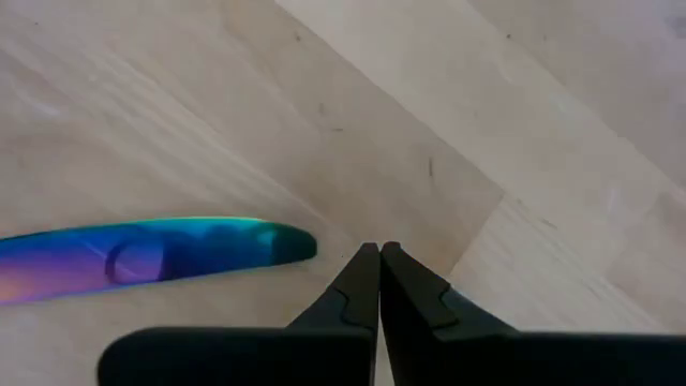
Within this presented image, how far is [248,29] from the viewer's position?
0.121 meters

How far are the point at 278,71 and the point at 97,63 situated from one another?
0.199 ft

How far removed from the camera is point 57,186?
11.3cm

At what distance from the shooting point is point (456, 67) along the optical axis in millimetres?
128

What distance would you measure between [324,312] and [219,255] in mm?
60

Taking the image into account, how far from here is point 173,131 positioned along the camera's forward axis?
0.118m

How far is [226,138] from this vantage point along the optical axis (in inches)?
4.70

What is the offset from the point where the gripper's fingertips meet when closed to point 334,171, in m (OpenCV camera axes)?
(-0.014, -0.027, 0.013)

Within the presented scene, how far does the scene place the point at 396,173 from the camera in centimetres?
12.5

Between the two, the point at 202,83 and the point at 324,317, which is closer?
the point at 324,317

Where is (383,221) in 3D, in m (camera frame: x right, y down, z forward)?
(0.014, 0.009, 0.123)

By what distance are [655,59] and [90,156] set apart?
214 mm

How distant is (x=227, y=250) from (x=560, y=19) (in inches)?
5.91

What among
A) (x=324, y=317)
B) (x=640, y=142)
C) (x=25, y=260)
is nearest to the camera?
(x=324, y=317)

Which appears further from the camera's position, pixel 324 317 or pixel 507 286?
pixel 507 286

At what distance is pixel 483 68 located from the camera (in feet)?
0.425

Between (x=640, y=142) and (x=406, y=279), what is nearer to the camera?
(x=406, y=279)

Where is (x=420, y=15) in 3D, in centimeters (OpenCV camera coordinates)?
(2.8, -6.7, 12.8)

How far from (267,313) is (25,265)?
0.076 metres

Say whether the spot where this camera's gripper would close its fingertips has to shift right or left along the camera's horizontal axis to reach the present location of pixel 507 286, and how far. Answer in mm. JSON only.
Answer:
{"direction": "right", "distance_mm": 49}

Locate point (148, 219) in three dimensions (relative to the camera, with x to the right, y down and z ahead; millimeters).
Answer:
(-66, 8, 116)

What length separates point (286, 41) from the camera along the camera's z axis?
0.123 meters

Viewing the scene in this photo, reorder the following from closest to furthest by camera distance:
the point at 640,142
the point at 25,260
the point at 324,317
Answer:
the point at 324,317 → the point at 25,260 → the point at 640,142

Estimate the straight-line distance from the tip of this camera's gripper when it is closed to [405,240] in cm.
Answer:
1.9

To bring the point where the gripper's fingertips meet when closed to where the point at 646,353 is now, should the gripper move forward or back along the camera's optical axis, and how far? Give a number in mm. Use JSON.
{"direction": "back", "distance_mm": 75}

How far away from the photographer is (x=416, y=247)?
124mm
